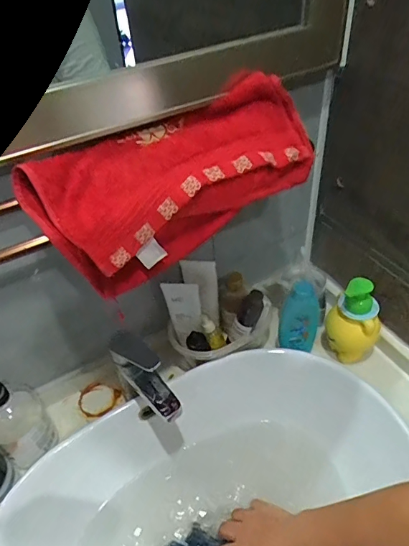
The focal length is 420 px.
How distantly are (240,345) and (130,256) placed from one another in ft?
0.993

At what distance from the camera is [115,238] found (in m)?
0.431

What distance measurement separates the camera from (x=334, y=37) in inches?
21.41

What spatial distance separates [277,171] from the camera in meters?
0.498

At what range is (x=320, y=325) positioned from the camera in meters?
0.781

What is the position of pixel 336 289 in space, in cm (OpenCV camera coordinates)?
(25.8, 3.1, 81.5)

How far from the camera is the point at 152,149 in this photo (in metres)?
0.492

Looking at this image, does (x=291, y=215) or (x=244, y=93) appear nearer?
(x=244, y=93)

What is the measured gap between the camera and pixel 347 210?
70.0 cm

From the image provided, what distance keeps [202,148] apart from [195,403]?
40.3cm

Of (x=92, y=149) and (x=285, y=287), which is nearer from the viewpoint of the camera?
(x=92, y=149)

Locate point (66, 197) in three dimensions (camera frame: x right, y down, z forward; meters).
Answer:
(-0.142, -0.078, 0.429)

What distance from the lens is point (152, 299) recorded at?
707mm

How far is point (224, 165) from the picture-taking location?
478 millimetres

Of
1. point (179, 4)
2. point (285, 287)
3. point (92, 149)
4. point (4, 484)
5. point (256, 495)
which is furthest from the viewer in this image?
point (179, 4)

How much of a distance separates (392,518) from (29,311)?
0.500 m

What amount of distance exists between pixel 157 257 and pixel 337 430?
0.405m

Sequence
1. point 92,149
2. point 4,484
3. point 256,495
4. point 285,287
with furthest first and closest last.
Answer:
1. point 285,287
2. point 256,495
3. point 4,484
4. point 92,149

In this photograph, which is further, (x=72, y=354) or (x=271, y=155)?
(x=72, y=354)

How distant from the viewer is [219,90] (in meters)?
0.533

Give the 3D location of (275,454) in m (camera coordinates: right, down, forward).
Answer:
(0.111, 0.286, 0.660)

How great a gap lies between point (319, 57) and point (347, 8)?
0.211ft

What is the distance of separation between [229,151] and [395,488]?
1.281ft
